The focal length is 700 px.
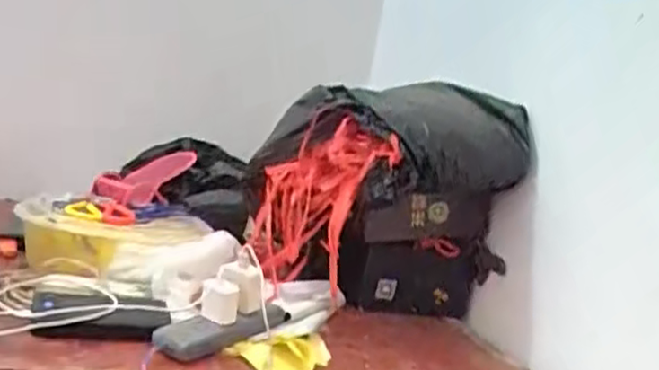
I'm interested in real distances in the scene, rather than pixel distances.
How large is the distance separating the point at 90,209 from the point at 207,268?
0.612 feet

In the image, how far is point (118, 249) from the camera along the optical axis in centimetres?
92.9

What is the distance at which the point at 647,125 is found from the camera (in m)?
0.99

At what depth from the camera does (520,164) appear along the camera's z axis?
104.8cm

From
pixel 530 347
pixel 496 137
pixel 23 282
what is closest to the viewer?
pixel 23 282

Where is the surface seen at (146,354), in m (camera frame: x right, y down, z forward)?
(-0.195, 0.180, 0.745)

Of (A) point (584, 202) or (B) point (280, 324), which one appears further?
(A) point (584, 202)

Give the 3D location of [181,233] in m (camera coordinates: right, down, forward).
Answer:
(-0.214, 0.070, 1.012)

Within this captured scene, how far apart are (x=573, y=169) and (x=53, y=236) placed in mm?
737

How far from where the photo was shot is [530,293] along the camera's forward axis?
3.597ft

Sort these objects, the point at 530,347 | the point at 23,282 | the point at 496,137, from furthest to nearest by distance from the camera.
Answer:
1. the point at 530,347
2. the point at 496,137
3. the point at 23,282

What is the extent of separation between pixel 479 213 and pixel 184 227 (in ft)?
1.47

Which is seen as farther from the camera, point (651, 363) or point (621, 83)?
point (651, 363)

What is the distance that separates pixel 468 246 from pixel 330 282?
23.5cm

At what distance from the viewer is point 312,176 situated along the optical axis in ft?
3.38

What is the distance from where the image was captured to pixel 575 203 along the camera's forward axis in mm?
1040

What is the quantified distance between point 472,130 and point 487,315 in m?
0.32

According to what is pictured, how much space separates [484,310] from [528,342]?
87 millimetres

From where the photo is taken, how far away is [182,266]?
931mm

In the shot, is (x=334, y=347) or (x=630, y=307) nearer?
(x=334, y=347)

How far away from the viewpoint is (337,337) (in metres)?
0.94

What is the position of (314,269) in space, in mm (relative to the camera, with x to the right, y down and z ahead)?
(-23, 129, 1064)

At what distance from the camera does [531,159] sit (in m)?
1.04
